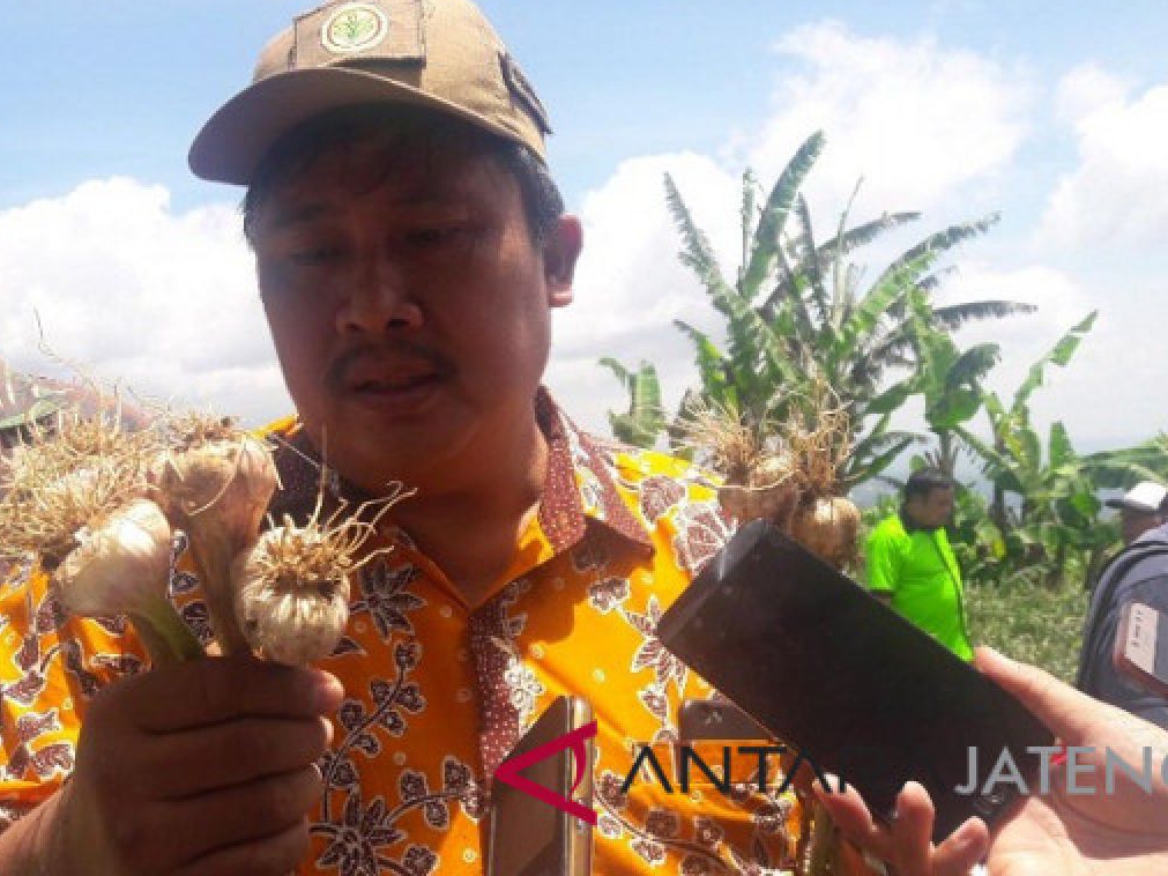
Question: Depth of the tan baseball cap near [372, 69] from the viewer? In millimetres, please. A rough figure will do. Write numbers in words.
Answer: seven hundred ninety-seven millimetres

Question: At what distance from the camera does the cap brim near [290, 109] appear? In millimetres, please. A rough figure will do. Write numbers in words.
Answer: eight hundred five millimetres

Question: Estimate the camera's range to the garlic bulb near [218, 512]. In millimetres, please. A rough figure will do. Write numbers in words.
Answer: six hundred forty-five millimetres

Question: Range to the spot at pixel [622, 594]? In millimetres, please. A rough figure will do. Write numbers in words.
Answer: eight hundred fifty-eight millimetres

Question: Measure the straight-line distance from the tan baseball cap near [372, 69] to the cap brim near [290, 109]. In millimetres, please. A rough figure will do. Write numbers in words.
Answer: forty-six millimetres

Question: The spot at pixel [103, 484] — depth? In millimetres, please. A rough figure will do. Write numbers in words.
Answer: six hundred sixty millimetres

